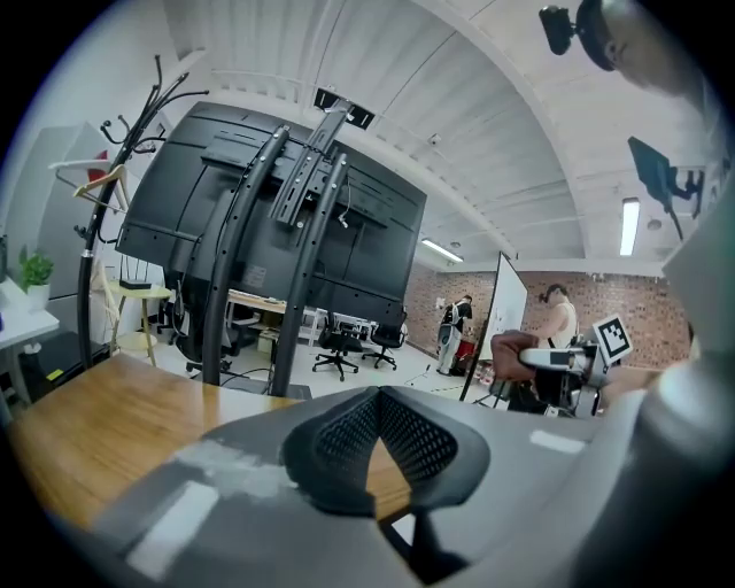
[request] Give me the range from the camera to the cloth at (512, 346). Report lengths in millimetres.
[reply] 221 millimetres
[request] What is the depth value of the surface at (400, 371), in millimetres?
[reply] 2818 millimetres
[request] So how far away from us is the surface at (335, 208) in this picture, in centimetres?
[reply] 52.4 centimetres
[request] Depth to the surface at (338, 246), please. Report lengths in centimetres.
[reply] 59.1 centimetres
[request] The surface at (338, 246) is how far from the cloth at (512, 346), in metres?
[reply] 0.564 metres
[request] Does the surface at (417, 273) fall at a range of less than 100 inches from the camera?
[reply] no
